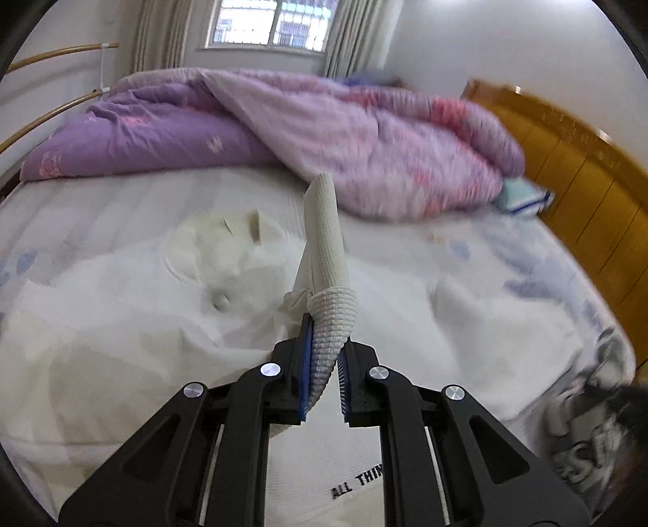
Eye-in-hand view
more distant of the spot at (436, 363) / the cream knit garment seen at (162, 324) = the spot at (436, 363)
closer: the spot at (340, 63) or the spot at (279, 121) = the spot at (279, 121)
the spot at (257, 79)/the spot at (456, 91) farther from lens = the spot at (456, 91)
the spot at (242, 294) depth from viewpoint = 22.0cm
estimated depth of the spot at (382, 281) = 33.1cm
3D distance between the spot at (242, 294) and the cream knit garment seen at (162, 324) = 8.1cm
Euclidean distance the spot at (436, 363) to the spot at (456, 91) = 197.2cm
